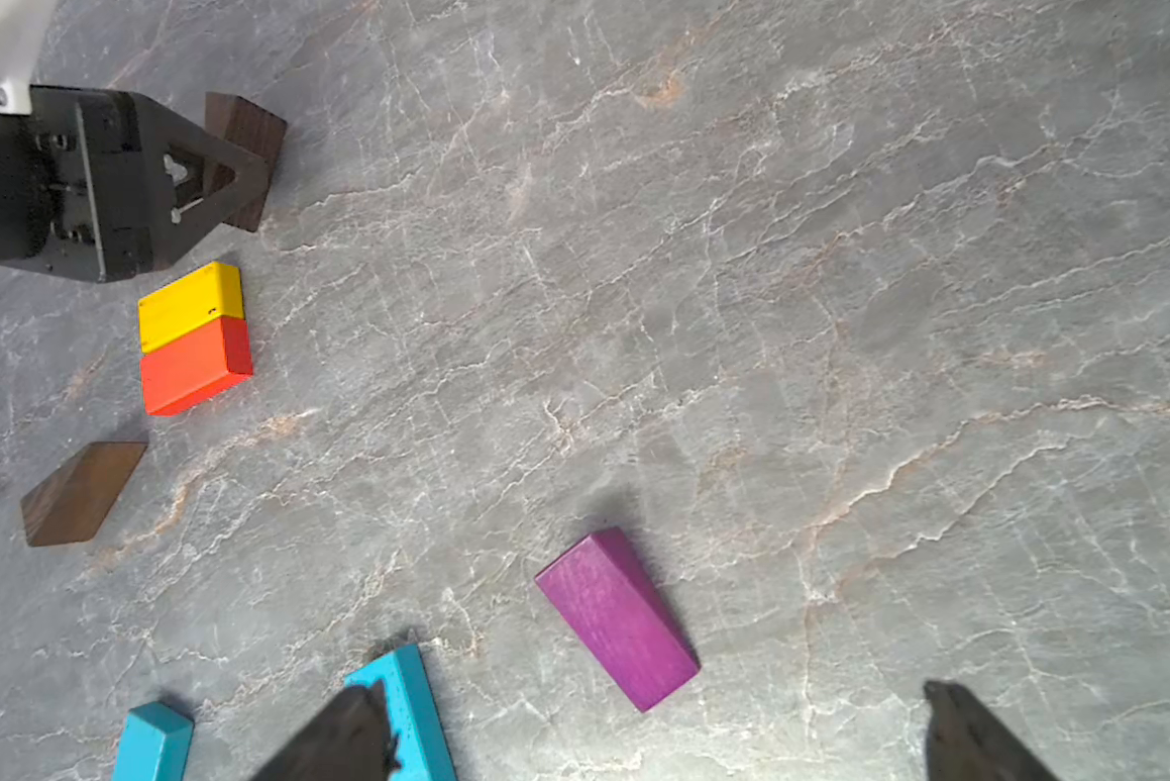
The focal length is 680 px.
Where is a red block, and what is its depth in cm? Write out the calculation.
Pixel: (199, 363)
Edge pixels: (144, 391), (249, 340)
Apparent size = √((249 - 144)² + (391 - 340)²) = 117 px
Physical size ≈ 6.2 cm
Distance = focal length × physical size / apparent size = 680 × 6.2 / 117 = 36.0 cm
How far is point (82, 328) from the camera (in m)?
0.405
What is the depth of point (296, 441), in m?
0.336
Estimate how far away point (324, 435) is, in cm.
33.1
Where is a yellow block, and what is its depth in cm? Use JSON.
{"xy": [206, 295], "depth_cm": 35.3}
